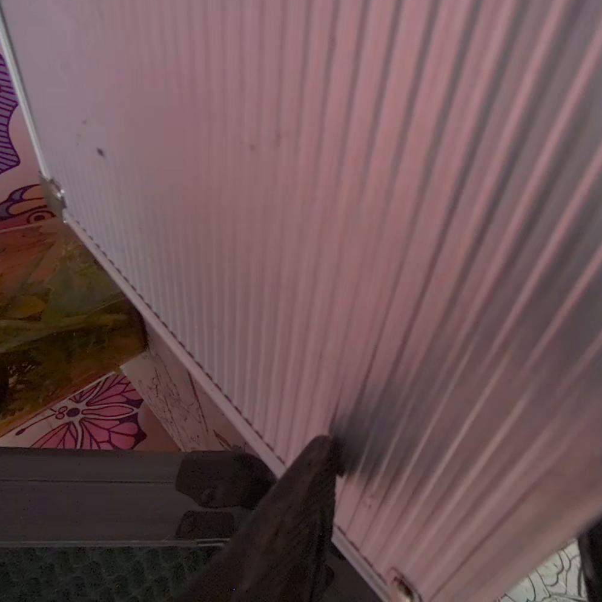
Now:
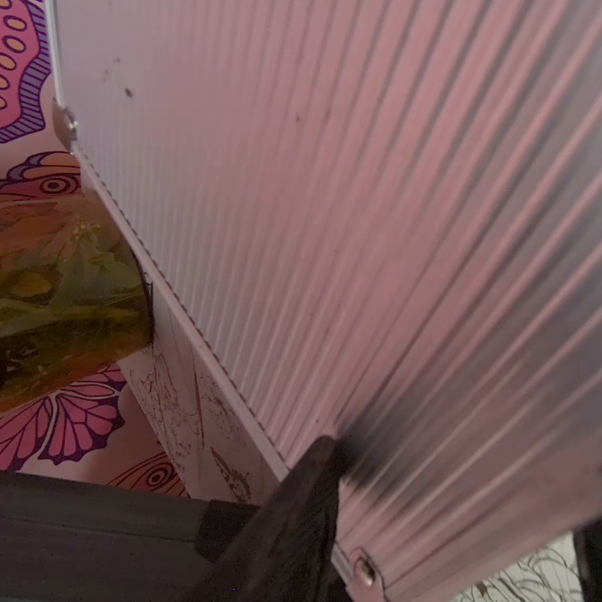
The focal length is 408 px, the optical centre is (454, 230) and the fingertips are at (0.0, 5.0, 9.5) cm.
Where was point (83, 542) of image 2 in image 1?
[76, 492]
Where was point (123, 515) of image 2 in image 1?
[107, 469]
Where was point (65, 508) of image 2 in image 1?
[56, 468]
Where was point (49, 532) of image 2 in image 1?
[45, 488]
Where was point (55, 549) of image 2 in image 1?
[51, 500]
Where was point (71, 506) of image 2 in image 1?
[61, 466]
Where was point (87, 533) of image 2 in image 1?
[79, 485]
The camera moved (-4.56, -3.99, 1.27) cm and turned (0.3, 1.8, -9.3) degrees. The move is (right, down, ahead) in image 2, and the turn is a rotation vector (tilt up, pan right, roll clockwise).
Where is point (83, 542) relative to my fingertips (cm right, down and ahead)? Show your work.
In image 1: (76, 492)
Lens distortion: small
With the camera's turn undone = (76, 492) rotated by (-0.3, -1.8, 9.3) degrees = (11, 436)
Parallax in y = 436 - 542 = -106 px
Pixels from centre = 436 - 230 = 206 px
Depth = (focal length × move down - pixels from centre × move ahead) / parallax = (408 × (-3.99) - 206 × 1.27) / (-106) = (-1627.92 - 261.62) / (-106) = -1889.54 / (-106) = 17.8 cm
Right of the camera ≈ -16.2 cm
Down from the camera ≈ 12.8 cm
Offset = (right, down, depth) - fingertips = (-16.2, 12.8, 17.8) - (0.0, 5.0, 9.5) = (-16.2, 7.8, 8.3) cm
If I closed now, would that point be between the fingertips? no
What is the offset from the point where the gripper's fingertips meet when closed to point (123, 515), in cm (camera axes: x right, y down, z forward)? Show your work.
In image 1: (107, 469)
Lens distortion: small
With the camera's turn undone = (107, 469) rotated by (-0.3, -1.8, 9.3) degrees = (47, 417)
Parallax in y = 417 - 515 = -98 px
Pixels from centre = 417 - 230 = 187 px
Depth = (focal length × move down - pixels from centre × move ahead) / parallax = (408 × (-3.99) - 187 × 1.27) / (-98) = (-1627.92 - 237.49) / (-98) = -1865.41 / (-98) = 19.0 cm
Right of the camera ≈ -15.4 cm
Down from the camera ≈ 12.5 cm
Offset = (right, down, depth) - fingertips = (-15.4, 12.5, 19.0) - (0.0, 5.0, 9.5) = (-15.4, 7.5, 9.5) cm
If I closed now, would that point be between the fingertips? no
